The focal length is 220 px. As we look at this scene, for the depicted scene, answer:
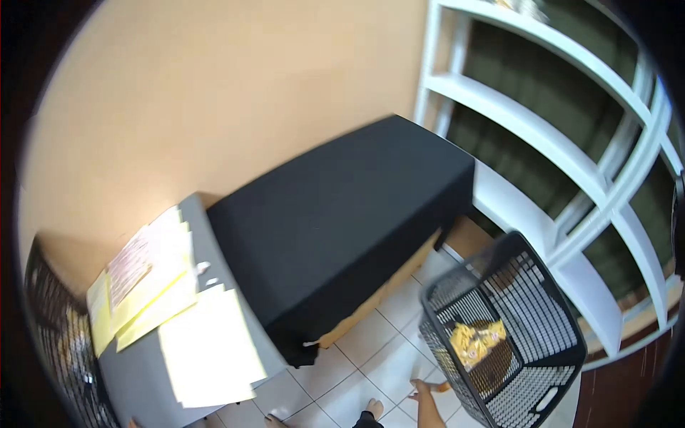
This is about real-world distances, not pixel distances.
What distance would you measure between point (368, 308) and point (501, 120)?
3.501 ft

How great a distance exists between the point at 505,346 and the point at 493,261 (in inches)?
14.37

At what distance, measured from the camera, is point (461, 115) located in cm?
98.6

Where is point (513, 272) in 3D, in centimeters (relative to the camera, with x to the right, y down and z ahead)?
(56.7, 16.8, 62.2)

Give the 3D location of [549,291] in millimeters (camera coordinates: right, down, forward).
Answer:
(633, 214, 475)

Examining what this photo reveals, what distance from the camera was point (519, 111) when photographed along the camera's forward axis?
67.9 cm

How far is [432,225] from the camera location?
73.1cm

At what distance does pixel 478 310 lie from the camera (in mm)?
728

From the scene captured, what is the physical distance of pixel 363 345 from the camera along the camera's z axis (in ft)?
3.547

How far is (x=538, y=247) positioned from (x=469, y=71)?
91.9 cm

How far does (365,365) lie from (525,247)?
0.952 m

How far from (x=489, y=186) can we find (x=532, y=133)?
341mm

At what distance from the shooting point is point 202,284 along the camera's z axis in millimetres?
334

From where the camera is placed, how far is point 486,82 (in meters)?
0.752

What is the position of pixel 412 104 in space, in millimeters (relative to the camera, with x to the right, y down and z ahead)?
(247, -515, 812)

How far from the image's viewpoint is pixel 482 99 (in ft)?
2.393

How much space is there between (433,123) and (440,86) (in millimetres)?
371

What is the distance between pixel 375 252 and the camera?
0.571 meters
